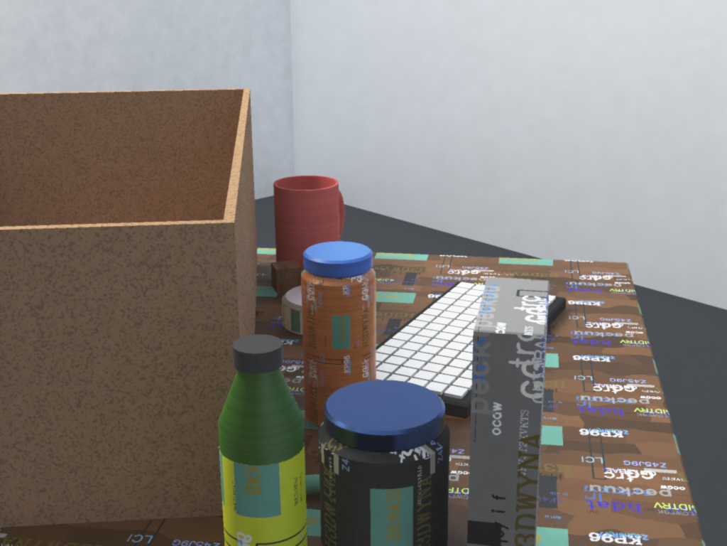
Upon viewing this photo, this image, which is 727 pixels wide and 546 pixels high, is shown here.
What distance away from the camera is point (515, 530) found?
604mm

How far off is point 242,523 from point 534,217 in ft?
12.207

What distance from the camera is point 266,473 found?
0.618 m

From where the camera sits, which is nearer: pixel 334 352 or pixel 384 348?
pixel 334 352

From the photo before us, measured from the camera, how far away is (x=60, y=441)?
0.720 meters

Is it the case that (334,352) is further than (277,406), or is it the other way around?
(334,352)

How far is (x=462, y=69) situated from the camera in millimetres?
4362

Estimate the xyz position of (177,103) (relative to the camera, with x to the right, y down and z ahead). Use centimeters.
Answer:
(-22.3, -20.3, 123.9)

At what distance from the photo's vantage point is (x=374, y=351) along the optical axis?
2.841 feet

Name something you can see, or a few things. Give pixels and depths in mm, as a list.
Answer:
- mug (306,215): 1209 mm
- bottle (262,451): 613 mm

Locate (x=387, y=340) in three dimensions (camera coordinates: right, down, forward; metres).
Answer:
(0.024, 0.067, 1.027)

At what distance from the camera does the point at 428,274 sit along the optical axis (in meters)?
1.262

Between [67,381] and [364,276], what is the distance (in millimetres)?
252

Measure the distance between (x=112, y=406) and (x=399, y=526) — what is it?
0.711 feet

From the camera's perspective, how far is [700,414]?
2.903m

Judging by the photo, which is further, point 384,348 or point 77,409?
point 384,348

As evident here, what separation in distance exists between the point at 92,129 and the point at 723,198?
2847 millimetres

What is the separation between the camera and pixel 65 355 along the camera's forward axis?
0.700 metres
